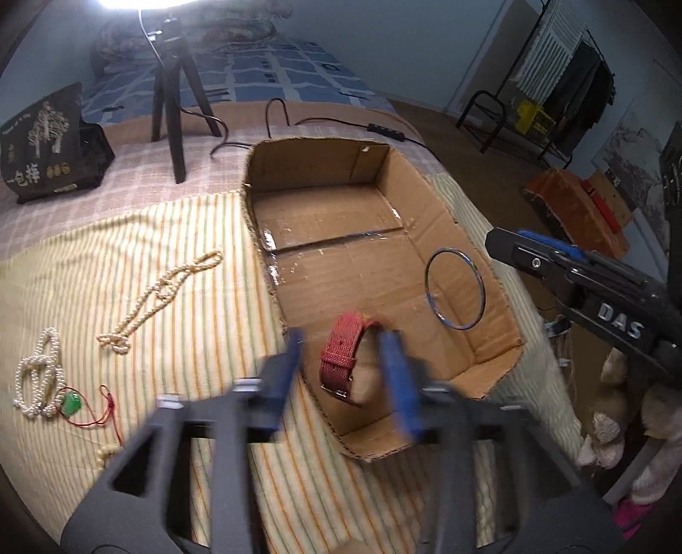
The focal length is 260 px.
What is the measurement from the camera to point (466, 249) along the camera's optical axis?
223mm

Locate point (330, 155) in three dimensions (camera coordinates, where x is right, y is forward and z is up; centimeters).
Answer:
(-1.1, 26.4, 12.1)

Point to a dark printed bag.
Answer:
[46, 144]

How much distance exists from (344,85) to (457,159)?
915mm

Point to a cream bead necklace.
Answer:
[164, 294]

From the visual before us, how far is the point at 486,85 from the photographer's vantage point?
150.1cm

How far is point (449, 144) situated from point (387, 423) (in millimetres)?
1599

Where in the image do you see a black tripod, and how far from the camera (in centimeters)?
[172,114], 21.5 centimeters

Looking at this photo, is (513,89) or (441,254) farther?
(513,89)

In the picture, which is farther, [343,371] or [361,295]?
[361,295]

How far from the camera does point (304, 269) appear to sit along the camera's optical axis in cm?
22.7

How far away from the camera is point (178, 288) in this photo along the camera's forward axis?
19.2 cm

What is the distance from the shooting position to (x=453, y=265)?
0.239 metres

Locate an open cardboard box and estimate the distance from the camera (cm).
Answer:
[487, 274], 20.6 cm

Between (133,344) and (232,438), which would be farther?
(133,344)

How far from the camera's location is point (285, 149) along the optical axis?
235 mm

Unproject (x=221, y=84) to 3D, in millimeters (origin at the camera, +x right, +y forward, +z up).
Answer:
(-290, 475, 449)

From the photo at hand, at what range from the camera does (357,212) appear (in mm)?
280

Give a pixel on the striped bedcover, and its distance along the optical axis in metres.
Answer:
[170, 239], 0.211 metres

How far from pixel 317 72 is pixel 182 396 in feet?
2.843

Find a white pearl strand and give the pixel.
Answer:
[40,374]

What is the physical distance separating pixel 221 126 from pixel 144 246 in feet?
0.789

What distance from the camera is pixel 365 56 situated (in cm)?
123.9
